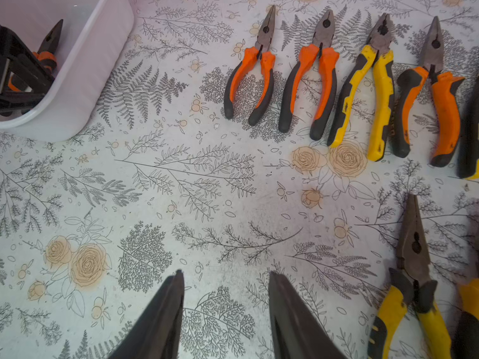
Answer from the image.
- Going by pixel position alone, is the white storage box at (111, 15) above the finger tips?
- Yes.
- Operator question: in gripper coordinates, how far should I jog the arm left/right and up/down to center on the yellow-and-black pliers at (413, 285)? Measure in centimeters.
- Move 15.8 centimeters right and 7.3 centimeters down.
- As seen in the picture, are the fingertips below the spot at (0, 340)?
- No.
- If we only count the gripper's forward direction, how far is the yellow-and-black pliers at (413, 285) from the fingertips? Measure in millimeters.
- It's 56 millimeters.
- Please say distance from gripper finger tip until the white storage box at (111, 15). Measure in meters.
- Roughly 0.310 meters.
